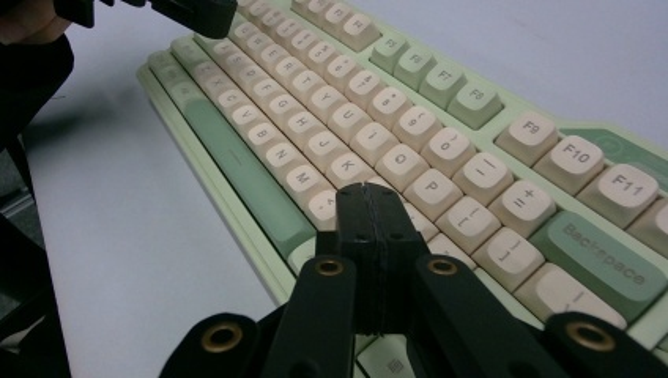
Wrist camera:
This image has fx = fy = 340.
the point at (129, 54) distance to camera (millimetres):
295
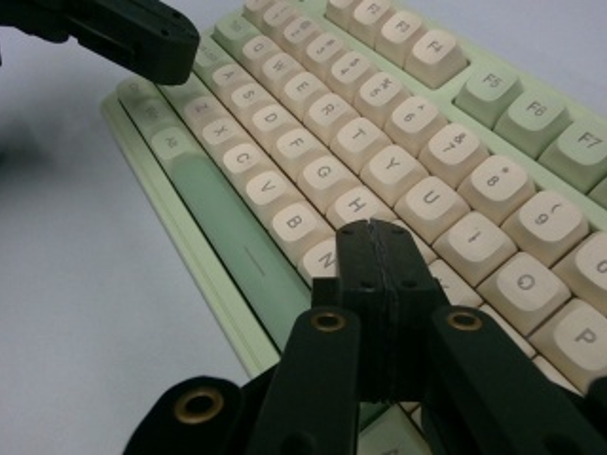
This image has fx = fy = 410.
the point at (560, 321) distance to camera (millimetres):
99
